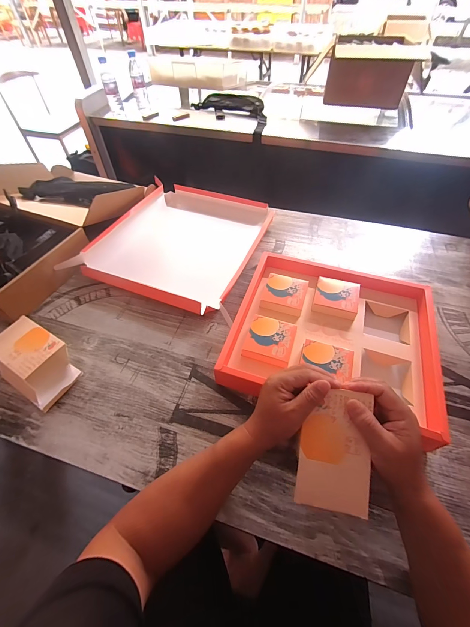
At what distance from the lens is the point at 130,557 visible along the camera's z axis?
305 mm

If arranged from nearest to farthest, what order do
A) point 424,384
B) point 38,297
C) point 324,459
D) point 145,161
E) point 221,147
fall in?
point 324,459 < point 424,384 < point 38,297 < point 221,147 < point 145,161

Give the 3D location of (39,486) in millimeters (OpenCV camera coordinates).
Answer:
(-738, 653, 1028)

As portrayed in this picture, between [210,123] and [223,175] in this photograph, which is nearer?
[210,123]

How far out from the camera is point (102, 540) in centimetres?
31.8

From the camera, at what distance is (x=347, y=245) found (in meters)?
0.750

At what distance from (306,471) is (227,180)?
6.423 ft

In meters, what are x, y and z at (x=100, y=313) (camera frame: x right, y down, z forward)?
(-0.301, 0.000, 0.611)

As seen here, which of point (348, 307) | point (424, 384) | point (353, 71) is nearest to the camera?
point (424, 384)

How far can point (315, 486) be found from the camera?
0.325 meters

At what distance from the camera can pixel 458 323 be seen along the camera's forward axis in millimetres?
586

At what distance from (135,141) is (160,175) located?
0.259m

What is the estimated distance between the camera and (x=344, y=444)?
338 millimetres

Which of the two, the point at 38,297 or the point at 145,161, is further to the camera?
the point at 145,161

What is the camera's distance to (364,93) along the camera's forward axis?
43.52 inches

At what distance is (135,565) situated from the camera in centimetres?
30.3

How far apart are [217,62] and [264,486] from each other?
5.233 feet

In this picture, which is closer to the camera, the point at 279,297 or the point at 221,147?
the point at 279,297

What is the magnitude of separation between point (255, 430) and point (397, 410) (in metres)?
0.176

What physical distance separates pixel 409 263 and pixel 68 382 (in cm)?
81.2

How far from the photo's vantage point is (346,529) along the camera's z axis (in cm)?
37.6

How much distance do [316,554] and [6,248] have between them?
2.851ft

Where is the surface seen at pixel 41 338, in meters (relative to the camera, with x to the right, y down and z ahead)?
(-0.362, 0.047, 0.511)
